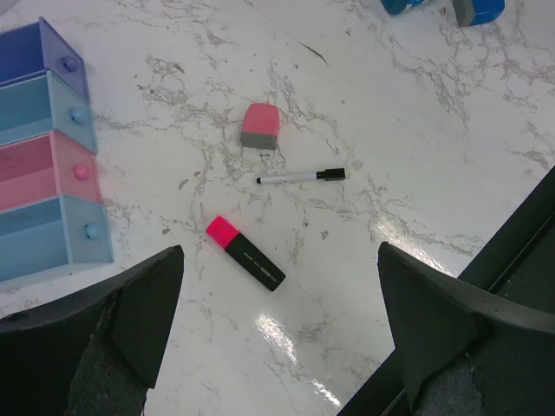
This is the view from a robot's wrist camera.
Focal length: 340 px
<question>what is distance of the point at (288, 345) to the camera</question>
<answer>Approximately 374 mm</answer>
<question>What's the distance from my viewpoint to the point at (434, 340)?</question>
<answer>Approximately 93 mm</answer>
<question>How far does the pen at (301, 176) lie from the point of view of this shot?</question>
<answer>Approximately 408 mm</answer>
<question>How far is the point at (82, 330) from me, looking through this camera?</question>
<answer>Approximately 75 mm</answer>
